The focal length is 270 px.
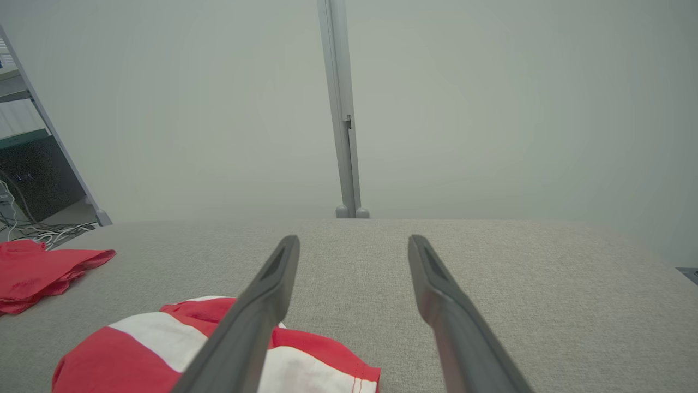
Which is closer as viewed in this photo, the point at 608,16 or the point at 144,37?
the point at 608,16

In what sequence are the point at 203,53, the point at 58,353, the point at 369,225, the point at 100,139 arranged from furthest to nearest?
the point at 100,139 > the point at 203,53 > the point at 369,225 > the point at 58,353

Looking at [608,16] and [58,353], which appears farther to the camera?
[608,16]

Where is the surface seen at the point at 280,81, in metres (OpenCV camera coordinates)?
(-0.174, -0.349, 0.680)

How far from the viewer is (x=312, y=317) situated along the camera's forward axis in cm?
28.2

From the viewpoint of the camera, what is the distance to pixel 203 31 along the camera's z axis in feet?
2.142

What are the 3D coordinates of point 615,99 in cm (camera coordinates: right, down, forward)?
(56.6, -25.4, 54.3)

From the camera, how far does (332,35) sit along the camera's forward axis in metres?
0.609

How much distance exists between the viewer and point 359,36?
588 millimetres

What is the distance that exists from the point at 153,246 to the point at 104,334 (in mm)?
295

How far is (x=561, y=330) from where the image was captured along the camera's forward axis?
0.245 m

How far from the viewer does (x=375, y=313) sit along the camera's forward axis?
0.917 ft

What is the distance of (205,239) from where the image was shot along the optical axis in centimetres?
46.8

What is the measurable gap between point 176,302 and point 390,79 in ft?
1.966

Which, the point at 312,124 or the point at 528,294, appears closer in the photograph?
the point at 528,294

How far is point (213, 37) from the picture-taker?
2.153 feet

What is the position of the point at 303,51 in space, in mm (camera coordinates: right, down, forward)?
(-107, -401, 637)

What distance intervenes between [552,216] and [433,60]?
1.645 feet

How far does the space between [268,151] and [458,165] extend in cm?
52.7

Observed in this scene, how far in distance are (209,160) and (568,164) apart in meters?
0.980

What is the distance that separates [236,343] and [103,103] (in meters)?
1.098

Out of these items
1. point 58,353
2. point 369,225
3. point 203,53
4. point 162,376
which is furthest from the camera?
point 203,53

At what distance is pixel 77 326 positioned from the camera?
30.6 centimetres
